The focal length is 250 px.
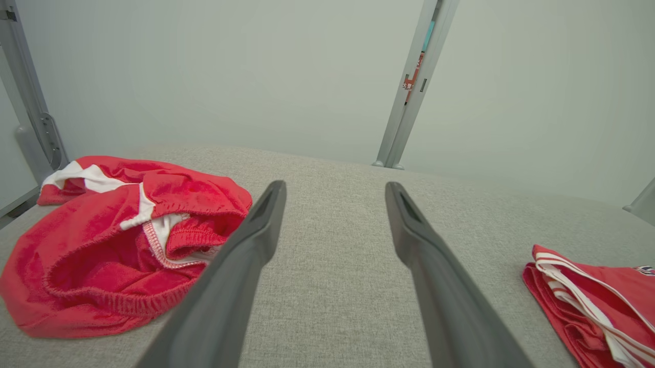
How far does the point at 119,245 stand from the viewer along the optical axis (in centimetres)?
18.3

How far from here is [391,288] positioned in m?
0.228

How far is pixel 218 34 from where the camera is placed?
591 mm

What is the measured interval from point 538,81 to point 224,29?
0.821m

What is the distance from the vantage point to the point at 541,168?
0.791 meters

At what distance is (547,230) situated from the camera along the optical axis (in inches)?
14.14

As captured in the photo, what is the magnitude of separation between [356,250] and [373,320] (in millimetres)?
70

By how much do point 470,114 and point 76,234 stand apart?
818 mm

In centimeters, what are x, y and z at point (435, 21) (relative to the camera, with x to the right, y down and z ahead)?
(25.9, -37.3, 59.0)

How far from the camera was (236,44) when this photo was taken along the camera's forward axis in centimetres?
60.2

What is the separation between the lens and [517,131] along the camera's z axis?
724 millimetres

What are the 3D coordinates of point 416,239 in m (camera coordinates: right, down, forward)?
(0.028, 0.020, 0.077)

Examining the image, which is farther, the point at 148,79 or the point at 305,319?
the point at 148,79

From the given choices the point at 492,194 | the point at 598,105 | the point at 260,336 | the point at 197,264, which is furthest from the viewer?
the point at 598,105

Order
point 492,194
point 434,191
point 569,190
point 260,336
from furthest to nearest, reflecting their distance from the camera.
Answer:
point 569,190
point 492,194
point 434,191
point 260,336

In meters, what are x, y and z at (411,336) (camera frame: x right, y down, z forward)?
(0.067, 0.128, 0.195)

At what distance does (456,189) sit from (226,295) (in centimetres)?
44.3

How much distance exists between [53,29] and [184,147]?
570 mm

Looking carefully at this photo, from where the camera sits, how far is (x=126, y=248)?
18.7 cm

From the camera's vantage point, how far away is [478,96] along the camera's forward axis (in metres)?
0.675

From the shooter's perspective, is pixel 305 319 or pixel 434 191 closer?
pixel 305 319

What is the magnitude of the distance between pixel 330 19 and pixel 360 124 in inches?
10.64

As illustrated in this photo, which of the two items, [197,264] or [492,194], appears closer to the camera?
[197,264]
